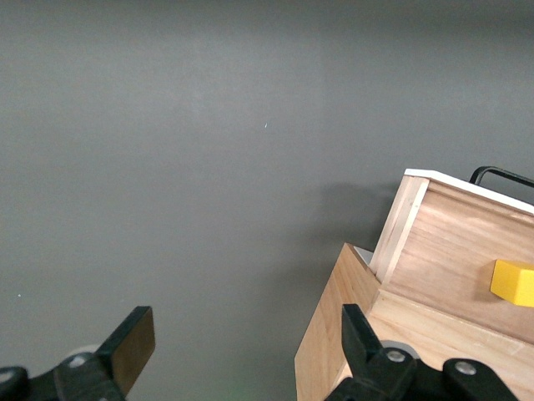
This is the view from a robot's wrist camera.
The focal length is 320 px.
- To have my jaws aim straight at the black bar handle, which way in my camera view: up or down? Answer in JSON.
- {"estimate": "up"}
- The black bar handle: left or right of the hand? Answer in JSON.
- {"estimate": "right"}
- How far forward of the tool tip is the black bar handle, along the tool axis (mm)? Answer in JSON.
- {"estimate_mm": 263}
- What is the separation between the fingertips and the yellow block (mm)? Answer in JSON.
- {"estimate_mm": 426}
